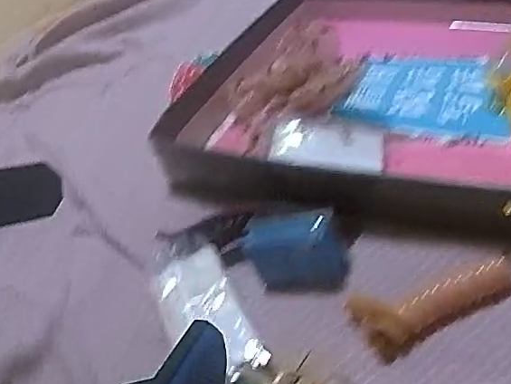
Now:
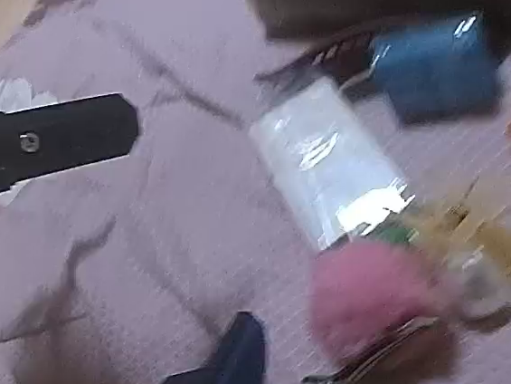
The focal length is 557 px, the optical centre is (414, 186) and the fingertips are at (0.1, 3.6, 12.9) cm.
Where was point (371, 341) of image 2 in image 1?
out of view
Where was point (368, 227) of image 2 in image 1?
[231, 376]
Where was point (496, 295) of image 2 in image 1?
out of view
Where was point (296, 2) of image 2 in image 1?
[194, 165]
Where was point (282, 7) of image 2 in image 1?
[183, 166]
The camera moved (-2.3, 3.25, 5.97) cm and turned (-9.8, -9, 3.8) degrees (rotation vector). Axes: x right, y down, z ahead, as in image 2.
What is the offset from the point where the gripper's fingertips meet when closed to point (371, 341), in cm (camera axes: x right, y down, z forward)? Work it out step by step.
Match in image 1: out of view, so can't triangulate
Depth: about 14.4 cm
Right of the camera = (x - centre x) * depth / focal length = (371 - 414) * 14.4 / 557 = -1.1 cm
Down from the camera = (y - centre y) * depth / focal length = (341 - 186) * 14.4 / 557 = 4.0 cm
Offset = (right, down, depth) - fingertips = (-1.1, 4.0, 14.4) - (0.1, 3.6, 12.9) = (-1.2, 0.4, 1.5) cm
Would closing now pinch that exact spot? maybe
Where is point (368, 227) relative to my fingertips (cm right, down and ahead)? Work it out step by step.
Match in image 1: (231, 376)
Lens distortion: too large to triangulate
Depth: about 18.0 cm
Right of the camera = (x - centre x) * depth / focal length = (368 - 414) * 18.0 / 557 = -1.5 cm
Down from the camera = (y - centre y) * depth / focal length = (227 - 186) * 18.0 / 557 = 1.3 cm
Offset = (right, down, depth) - fingertips = (-1.5, 1.3, 18.0) - (0.1, 3.6, 12.9) = (-1.6, -2.3, 5.1) cm
Would closing now pinch that exact spot? no
